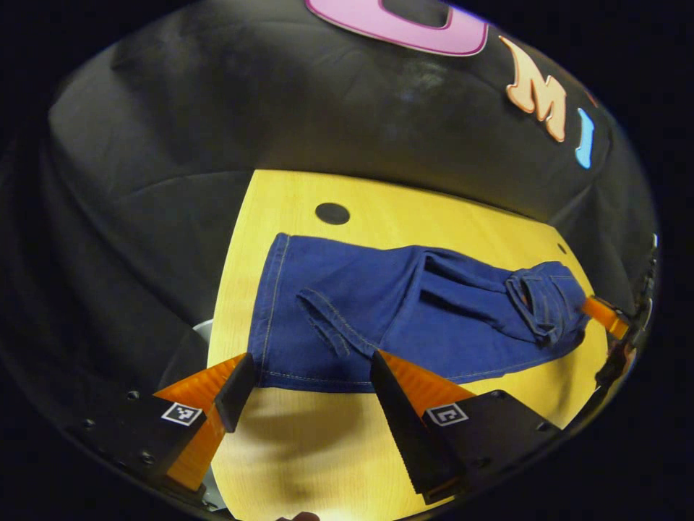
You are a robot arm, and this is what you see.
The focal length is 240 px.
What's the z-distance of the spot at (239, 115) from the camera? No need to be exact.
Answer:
It's 0.28 m away.
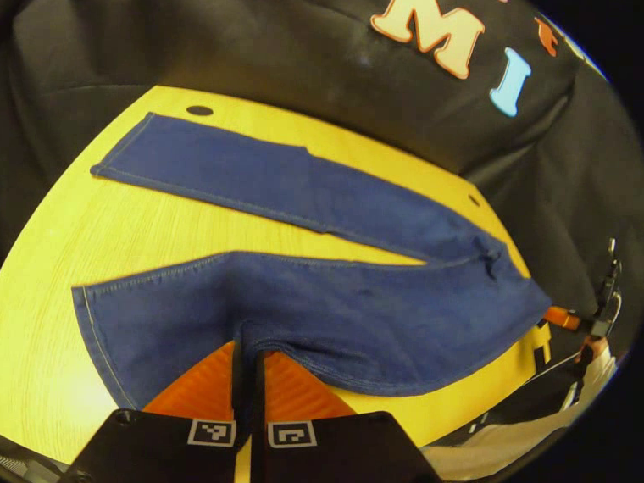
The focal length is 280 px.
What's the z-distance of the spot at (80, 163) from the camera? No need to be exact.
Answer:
It's 0.22 m away.
